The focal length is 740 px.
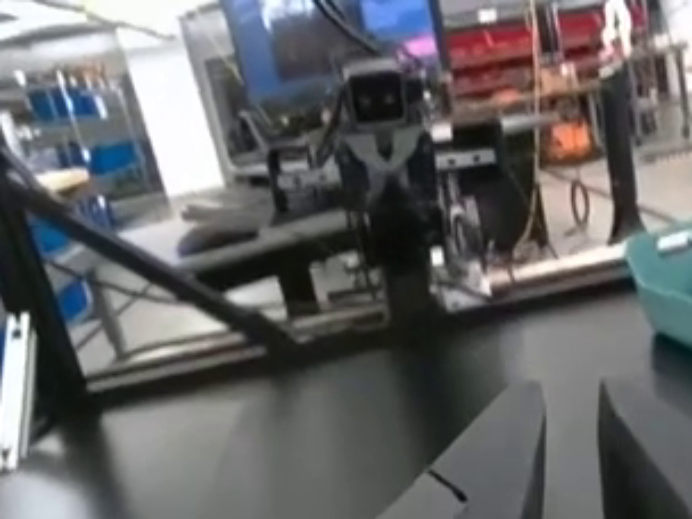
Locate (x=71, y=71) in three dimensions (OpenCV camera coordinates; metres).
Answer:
(-1.582, -1.109, 4.837)

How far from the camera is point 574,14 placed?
492.7 centimetres

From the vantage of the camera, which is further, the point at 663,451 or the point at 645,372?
the point at 645,372

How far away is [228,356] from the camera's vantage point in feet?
2.63

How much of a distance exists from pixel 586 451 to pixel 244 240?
0.83 metres

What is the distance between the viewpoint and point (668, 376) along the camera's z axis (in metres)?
0.53

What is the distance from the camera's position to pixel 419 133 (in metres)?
0.58

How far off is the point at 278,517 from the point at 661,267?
38.7 cm

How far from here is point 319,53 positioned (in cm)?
152.7

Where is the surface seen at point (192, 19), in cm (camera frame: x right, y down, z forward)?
(-88.3, -143.2, 474.2)

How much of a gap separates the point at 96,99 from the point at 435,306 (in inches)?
176.12

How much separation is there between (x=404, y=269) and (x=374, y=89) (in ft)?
0.71

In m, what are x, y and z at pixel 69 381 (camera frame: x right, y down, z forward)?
(-0.265, 0.121, 0.790)

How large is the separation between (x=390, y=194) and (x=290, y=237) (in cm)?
63.4

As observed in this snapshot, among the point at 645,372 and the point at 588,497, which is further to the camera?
the point at 645,372

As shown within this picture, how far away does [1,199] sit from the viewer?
2.447 feet

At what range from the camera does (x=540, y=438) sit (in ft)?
0.28

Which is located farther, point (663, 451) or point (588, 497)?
point (588, 497)

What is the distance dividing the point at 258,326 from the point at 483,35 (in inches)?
183.08

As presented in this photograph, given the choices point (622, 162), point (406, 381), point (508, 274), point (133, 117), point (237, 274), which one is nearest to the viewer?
point (406, 381)

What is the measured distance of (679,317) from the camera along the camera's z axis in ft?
1.81

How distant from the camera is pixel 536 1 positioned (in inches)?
194.63

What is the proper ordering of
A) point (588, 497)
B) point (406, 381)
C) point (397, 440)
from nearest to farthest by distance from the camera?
point (588, 497), point (397, 440), point (406, 381)
